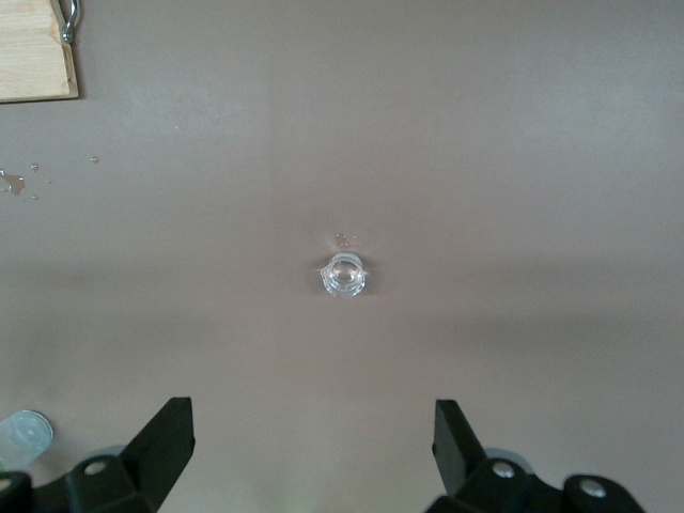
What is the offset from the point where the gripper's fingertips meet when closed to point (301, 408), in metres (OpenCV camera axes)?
(-0.051, 0.156, 0.428)

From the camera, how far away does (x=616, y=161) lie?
501mm

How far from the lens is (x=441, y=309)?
55.0cm

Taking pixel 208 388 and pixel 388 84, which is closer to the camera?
pixel 388 84

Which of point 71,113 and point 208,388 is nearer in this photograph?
point 71,113

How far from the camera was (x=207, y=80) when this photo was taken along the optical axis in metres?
0.502

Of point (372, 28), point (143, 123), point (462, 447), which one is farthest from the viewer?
point (143, 123)

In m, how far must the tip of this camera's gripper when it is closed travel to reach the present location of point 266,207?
0.399

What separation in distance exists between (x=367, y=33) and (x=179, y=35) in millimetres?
225

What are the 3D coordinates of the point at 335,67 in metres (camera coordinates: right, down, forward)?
(-0.012, -0.228, 0.492)

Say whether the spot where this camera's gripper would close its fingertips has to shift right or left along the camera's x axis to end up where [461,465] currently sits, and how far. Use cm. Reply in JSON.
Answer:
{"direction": "right", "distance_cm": 4.4}

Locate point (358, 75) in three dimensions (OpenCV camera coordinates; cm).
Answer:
(1.6, -21.9, 49.3)

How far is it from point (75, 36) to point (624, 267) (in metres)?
0.743

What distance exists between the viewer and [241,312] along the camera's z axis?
1.852 ft

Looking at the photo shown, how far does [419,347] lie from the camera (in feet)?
1.849

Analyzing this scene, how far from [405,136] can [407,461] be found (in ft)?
1.499

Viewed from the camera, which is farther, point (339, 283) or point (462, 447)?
point (339, 283)

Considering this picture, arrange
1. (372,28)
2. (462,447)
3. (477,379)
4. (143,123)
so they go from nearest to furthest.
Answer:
(462,447), (372,28), (143,123), (477,379)

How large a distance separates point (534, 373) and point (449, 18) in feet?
1.528

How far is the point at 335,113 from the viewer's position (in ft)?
1.653

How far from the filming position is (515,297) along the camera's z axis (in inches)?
21.34

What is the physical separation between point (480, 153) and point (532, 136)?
6.5cm

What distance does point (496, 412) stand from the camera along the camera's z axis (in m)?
0.578

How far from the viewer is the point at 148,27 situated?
1.612ft

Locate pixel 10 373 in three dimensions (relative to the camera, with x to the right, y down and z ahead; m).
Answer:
(-0.489, 0.168, 0.599)

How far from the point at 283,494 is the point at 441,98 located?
603mm

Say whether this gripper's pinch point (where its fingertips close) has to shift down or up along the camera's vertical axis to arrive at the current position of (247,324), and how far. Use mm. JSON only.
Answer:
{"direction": "down", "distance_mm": 31}
